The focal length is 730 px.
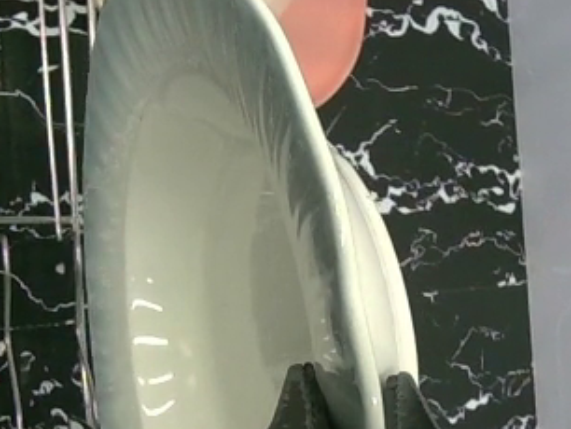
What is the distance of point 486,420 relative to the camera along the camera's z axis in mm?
580

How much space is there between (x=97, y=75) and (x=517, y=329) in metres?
0.489

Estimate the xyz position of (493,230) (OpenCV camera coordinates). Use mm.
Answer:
(177, 13, 611)

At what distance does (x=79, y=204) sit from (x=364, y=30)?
254 mm

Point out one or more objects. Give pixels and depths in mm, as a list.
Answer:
- plate (187, 245): 248 mm

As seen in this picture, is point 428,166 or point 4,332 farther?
point 428,166

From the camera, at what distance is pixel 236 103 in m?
0.172

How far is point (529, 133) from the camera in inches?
25.19

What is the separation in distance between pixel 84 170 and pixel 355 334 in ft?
0.557

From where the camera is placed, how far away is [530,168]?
637 millimetres

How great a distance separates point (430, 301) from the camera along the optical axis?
1.814 ft

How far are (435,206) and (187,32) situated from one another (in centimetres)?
41.7

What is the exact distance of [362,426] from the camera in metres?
0.108

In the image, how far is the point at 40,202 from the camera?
38.6 cm

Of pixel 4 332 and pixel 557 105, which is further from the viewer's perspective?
pixel 557 105

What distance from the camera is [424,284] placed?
55.2 cm

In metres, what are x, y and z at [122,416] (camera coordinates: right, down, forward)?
(-0.059, 0.074, 0.268)
